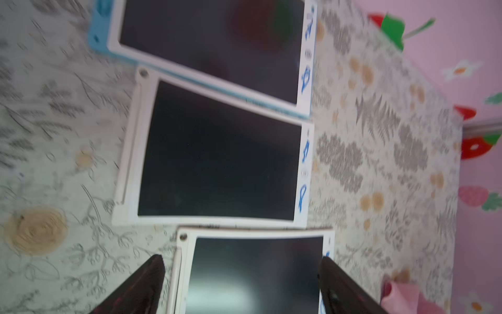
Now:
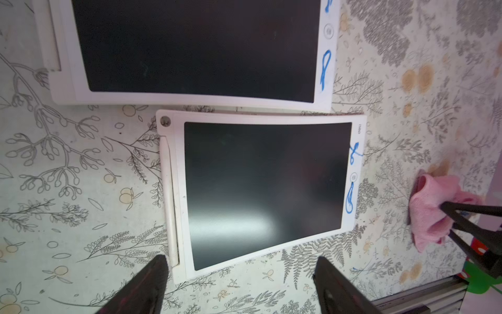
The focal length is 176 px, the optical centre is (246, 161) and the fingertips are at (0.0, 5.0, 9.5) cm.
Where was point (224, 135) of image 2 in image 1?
[225, 246]
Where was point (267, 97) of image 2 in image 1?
[259, 217]
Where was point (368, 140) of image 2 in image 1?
[337, 248]
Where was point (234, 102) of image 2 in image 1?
[234, 221]
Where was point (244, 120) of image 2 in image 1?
[241, 234]
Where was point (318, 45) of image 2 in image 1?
[297, 182]
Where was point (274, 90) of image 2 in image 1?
[264, 212]
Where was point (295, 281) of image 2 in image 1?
out of view
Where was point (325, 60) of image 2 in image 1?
[302, 191]
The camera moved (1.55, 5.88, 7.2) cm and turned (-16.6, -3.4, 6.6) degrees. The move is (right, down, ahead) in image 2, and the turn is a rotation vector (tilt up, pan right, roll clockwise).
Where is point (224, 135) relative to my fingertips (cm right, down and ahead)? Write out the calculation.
In image 1: (225, 246)
Lens distortion: small, but non-square pixels can throw off triangulation
Depth by eye ~ 17.2 cm
Right of the camera = (x - centre x) * depth / focal length = (224 - 246) * 17.2 / 176 = -2.1 cm
Down from the camera = (y - centre y) * depth / focal length = (135 - 161) * 17.2 / 176 = -2.5 cm
From the fingertips = (right, down, depth) - fingertips = (-2.1, -2.5, 17.2) - (0.0, 5.0, 9.5) = (-2.1, -7.5, 7.7) cm
Is that point where the fingertips would close? no
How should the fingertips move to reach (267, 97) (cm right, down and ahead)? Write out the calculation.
In image 1: (259, 217)
Lens distortion: small, but non-square pixels can throw off triangulation
Depth by eye ~ 18.0 cm
Right of the camera ~ 2.2 cm
Down from the camera ~ -6.1 cm
From the fingertips = (right, down, depth) - fingertips = (2.2, -6.1, 18.0) - (0.0, 5.0, 9.5) = (2.2, -11.1, 8.5) cm
Is that point where the fingertips would close? no
